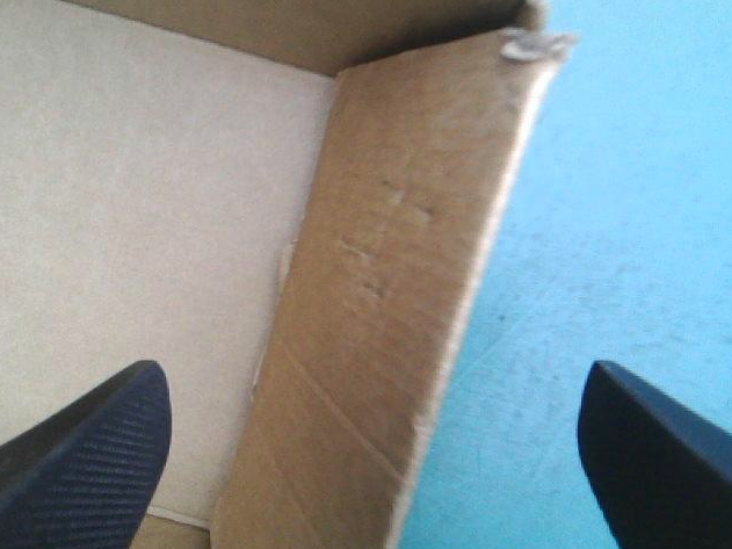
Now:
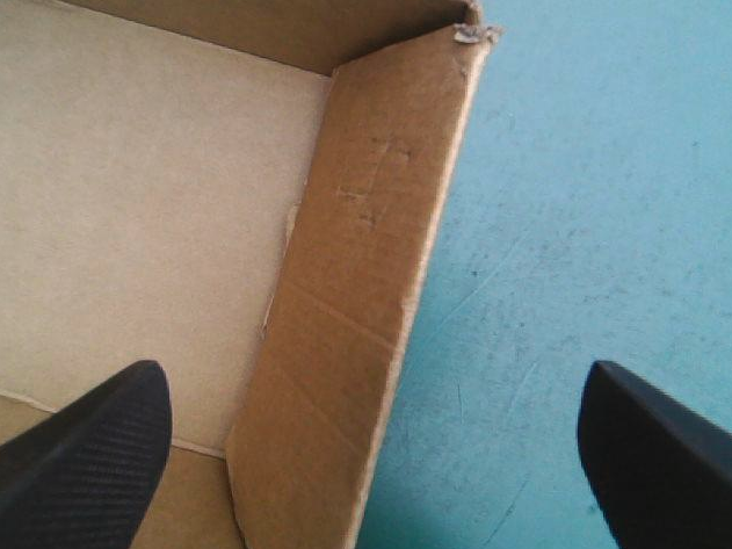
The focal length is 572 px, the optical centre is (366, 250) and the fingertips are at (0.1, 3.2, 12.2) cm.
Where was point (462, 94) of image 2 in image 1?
[510, 139]
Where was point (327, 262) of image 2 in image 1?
[324, 332]
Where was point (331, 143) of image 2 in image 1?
[332, 174]
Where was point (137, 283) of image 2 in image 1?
[104, 331]
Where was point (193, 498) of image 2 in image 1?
out of view
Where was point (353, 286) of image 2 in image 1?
[353, 375]
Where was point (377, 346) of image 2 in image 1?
[381, 469]
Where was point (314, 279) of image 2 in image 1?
[309, 348]
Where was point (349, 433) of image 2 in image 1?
out of view
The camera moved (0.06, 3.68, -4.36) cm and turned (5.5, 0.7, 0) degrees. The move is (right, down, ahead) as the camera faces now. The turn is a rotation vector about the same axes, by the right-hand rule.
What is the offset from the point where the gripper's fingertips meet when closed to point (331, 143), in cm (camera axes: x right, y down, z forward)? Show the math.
Same point in image 1: (332, 174)
Lens distortion: small
Without the rotation = (332, 174) rotated by (-5.5, -0.7, 0) degrees = (325, 229)
Disparity in y = 229 − 143 = 86 px
Pixels from centre = 229 − 250 = -21 px
Depth = (focal length × move down − pixels from centre × move ahead) ÷ disparity = (572 × 3.68 − (-21) × (-4.36)) ÷ 86 = (2104.96 − 91.56) ÷ 86 = 2013.4 ÷ 86 = 23.4 cm
Right of the camera = (x − centre x) × depth ÷ focal length = (331 − 366) × 23.4 ÷ 572 = -1.4 cm
Down from the camera = (y − centre y) × depth ÷ focal length = (143 − 250) × 23.4 ÷ 572 = -4.4 cm
Offset = (right, down, depth) − fingertips = (-1.4, -4.4, 23.4) − (0.1, 3.2, 12.2) = (-1.5, -7.6, 11.2) cm
Is that point where the fingertips would close? no
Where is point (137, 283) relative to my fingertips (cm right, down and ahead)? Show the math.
Same point in image 1: (104, 331)
Lens distortion: small
Without the rotation = (104, 331) rotated by (-5.5, -0.7, 0) degrees = (91, 389)
Disparity in y = 389 − 283 = 106 px
Pixels from centre = 389 − 250 = 139 px
Depth = (focal length × move down − pixels from centre × move ahead) ÷ disparity = (572 × 3.68 − 139 × (-4.36)) ÷ 106 = (2104.96 − (-606.04)) ÷ 106 = 2711 ÷ 106 = 25.6 cm
Right of the camera = (x − centre x) × depth ÷ focal length = (137 − 366) × 25.6 ÷ 572 = -10.2 cm
Down from the camera = (y − centre y) × depth ÷ focal length = (283 − 250) × 25.6 ÷ 572 = 1.5 cm
Offset = (right, down, depth) − fingertips = (-10.2, 1.5, 25.6) − (0.1, 3.2, 12.2) = (-10.3, -1.7, 13.4) cm
Is that point where the fingertips would close? no
